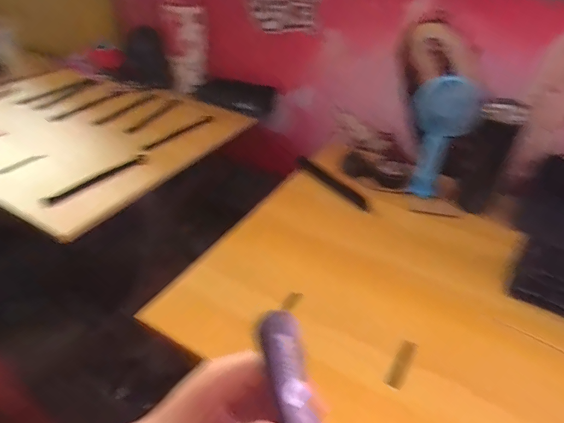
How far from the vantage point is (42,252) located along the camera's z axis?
33.68 inches

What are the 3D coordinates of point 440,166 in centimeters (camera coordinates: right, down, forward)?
(29.9, -8.5, 76.4)

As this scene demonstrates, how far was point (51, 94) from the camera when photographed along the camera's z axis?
1102 millimetres

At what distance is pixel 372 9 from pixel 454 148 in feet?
1.286

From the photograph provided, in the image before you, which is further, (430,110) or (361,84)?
(361,84)

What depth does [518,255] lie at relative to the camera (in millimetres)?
614

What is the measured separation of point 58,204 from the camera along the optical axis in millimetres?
706

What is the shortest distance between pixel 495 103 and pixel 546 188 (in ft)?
0.586

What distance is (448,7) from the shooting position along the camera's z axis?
71.2 cm

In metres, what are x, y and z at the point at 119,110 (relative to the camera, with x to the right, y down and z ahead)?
(-0.403, -0.250, 1.005)

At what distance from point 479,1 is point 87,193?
76.3cm

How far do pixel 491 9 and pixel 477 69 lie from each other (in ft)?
0.318

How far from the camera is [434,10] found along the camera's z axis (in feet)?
2.372

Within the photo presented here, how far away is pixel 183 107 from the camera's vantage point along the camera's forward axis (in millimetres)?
984

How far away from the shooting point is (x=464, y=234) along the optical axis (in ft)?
2.159

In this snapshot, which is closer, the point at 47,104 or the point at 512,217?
the point at 512,217

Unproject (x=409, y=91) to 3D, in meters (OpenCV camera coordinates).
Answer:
(0.257, -0.241, 0.813)

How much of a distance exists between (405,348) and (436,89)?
1.500 feet

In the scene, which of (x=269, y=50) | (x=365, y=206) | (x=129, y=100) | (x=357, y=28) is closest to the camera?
(x=365, y=206)

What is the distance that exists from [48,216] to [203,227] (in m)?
0.382

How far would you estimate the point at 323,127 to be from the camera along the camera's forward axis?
102.9cm

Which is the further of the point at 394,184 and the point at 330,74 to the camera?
the point at 330,74

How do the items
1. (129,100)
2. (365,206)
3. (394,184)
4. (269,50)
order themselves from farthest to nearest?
(269,50), (129,100), (394,184), (365,206)
